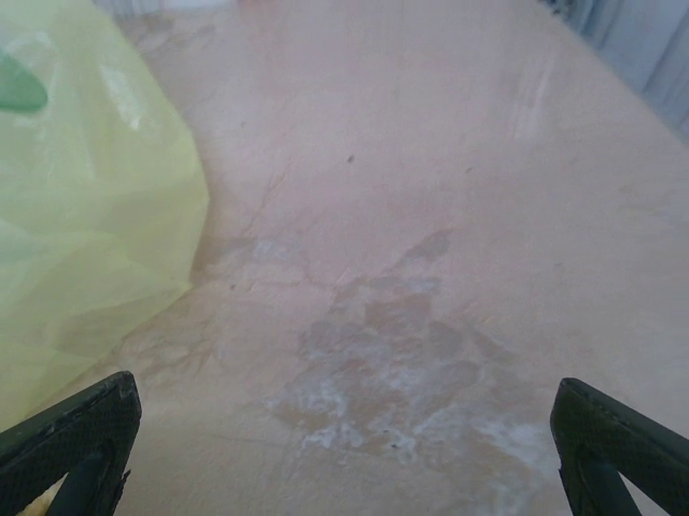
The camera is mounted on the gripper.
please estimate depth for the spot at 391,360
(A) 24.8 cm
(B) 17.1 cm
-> (B) 17.1 cm
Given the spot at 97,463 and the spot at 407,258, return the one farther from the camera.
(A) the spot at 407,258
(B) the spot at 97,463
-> (A) the spot at 407,258
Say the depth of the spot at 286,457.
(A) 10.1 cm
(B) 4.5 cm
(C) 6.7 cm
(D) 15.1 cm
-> (D) 15.1 cm
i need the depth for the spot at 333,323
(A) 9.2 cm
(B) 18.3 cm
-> (B) 18.3 cm
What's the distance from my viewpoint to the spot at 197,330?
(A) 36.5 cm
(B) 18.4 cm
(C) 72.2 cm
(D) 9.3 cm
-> (B) 18.4 cm
